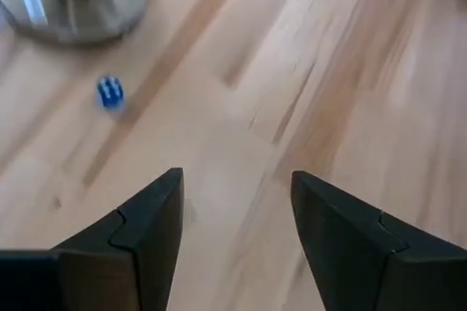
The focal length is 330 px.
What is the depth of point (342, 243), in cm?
7.3
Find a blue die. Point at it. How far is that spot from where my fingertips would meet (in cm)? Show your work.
Where the fingertips would meet: at (239, 189), depth ≈ 11.0 cm
Blue die: at (109, 88), depth ≈ 20.2 cm
Ahead = object depth − fingertip depth = 20.2 − 11.0 = 9.2 cm
Right of the fingertips ≈ -7.2 cm
Down from the fingertips ≈ -4.7 cm
Distance = √(ahead² + right² + down²) = √(9.2² + (-7.2)² + (-4.7)²) = 12.6 cm
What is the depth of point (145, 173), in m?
0.20
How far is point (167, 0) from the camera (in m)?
0.26
